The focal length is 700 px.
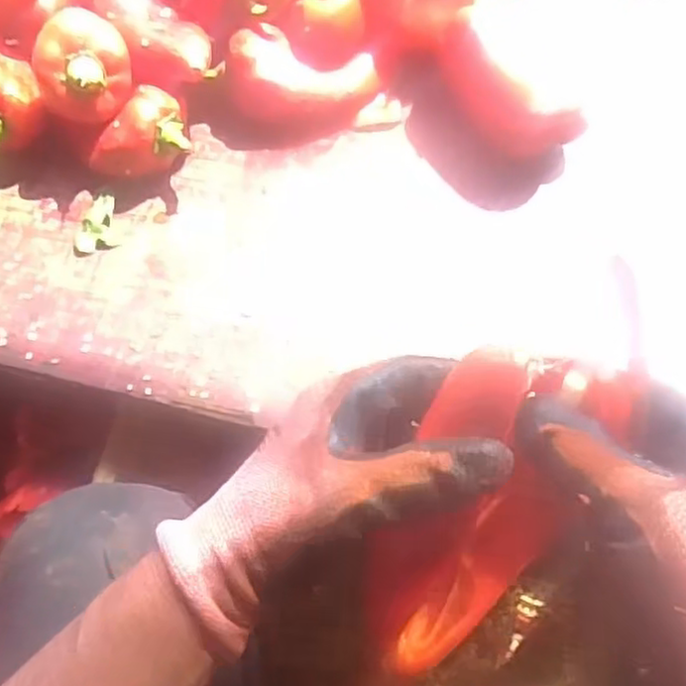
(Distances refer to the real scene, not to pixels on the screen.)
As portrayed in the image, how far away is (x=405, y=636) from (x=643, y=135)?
432 mm

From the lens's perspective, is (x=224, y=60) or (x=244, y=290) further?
(x=224, y=60)

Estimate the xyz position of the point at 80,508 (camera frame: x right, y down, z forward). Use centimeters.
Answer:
(-12.9, 8.1, 34.5)

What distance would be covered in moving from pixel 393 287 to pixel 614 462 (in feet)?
0.858

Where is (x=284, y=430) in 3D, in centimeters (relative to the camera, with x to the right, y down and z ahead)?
(-2.5, 3.7, 29.7)

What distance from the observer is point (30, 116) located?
53.5 centimetres

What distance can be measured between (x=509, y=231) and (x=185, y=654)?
0.355 meters

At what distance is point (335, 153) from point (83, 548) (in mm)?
353

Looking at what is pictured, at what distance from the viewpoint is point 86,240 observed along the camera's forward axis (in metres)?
0.525

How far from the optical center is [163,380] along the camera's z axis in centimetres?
46.8

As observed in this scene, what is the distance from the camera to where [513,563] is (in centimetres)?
28.5

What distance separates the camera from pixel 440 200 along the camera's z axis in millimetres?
527

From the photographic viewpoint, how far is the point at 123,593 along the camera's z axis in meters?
0.274

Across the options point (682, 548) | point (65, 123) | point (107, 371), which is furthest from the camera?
point (65, 123)

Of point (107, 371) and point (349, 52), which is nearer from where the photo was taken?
point (107, 371)

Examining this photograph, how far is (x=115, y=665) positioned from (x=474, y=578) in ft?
0.479

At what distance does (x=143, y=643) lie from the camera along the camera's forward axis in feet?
0.879

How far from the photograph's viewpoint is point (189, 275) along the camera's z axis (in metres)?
0.507

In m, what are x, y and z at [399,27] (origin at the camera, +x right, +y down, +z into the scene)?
(0.043, -0.241, 0.537)

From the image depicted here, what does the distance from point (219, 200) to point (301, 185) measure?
0.065 meters

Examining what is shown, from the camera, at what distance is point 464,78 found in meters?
0.517

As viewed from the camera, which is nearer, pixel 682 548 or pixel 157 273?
pixel 682 548

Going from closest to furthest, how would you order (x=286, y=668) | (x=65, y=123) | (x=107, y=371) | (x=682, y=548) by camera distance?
1. (x=682, y=548)
2. (x=107, y=371)
3. (x=65, y=123)
4. (x=286, y=668)
